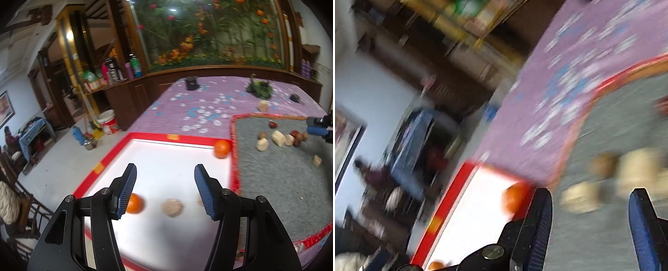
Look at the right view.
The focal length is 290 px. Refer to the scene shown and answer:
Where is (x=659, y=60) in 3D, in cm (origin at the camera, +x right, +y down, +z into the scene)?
(14.5, -7.2, 23.1)

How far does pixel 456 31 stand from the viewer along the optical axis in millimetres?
2392

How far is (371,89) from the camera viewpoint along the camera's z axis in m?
5.119

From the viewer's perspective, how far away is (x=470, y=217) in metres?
0.442

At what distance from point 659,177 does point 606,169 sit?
0.059 metres

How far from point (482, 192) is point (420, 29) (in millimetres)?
4027

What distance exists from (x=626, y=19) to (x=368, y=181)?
4.032m

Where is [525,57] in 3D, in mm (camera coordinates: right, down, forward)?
(189, -671, 2406)

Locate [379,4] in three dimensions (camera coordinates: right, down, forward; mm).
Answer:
(-1927, -1822, 3634)

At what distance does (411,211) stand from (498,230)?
397.2 cm

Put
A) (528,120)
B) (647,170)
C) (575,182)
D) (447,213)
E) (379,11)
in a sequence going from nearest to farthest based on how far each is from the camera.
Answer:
1. (647,170)
2. (575,182)
3. (528,120)
4. (447,213)
5. (379,11)

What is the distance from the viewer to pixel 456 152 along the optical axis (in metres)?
4.167

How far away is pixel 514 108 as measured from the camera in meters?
0.542

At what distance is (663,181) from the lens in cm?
16.1

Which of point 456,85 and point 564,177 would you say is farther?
point 456,85

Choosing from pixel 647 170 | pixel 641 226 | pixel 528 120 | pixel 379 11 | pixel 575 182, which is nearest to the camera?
pixel 641 226

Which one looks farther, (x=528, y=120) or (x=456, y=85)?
(x=456, y=85)

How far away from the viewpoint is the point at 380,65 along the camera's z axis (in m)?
5.156

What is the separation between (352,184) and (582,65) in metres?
5.255

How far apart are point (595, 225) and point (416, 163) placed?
3989mm

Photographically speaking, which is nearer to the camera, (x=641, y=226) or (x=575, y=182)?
(x=641, y=226)

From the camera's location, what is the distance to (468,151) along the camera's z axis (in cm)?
366.0

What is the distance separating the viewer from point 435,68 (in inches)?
156.81
